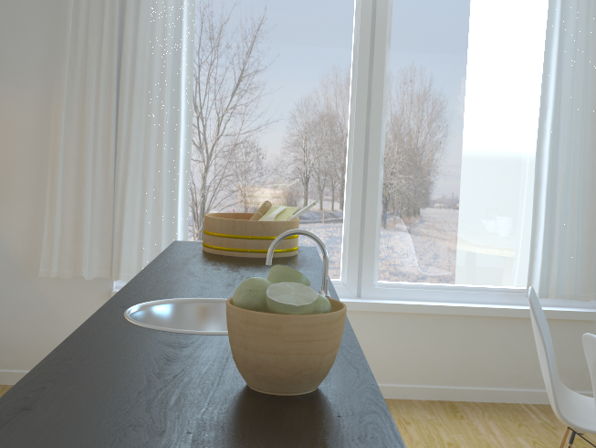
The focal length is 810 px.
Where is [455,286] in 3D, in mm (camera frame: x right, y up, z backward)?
(903, -356, -4626)

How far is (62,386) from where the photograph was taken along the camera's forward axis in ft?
4.37

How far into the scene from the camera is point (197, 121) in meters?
4.51

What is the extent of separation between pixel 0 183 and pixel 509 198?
284cm

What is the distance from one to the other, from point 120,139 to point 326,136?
1129 mm

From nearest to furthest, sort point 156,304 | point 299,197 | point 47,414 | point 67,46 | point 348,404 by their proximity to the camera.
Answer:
point 47,414 → point 348,404 → point 156,304 → point 67,46 → point 299,197

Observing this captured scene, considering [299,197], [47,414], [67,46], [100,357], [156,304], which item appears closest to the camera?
[47,414]

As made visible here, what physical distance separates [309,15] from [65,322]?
217 cm

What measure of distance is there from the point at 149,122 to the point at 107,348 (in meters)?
2.87

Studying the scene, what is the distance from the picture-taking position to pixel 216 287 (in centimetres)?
234

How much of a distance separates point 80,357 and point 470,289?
341cm

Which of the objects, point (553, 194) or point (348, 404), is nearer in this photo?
point (348, 404)

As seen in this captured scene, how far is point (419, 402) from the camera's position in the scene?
4533 millimetres

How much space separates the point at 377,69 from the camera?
4.49 metres

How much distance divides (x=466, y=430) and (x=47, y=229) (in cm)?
243

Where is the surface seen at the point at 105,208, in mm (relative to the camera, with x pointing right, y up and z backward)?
(-1037, 83, -4374)

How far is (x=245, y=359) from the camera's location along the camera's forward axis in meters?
1.33

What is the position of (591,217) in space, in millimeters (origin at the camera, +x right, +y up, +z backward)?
(1614, 38, -4413)

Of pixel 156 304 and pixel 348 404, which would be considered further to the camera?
pixel 156 304

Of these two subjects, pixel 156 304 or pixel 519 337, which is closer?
pixel 156 304

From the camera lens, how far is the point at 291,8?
4.47 m

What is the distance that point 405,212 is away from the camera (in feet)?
15.1

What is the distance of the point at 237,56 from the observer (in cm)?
448
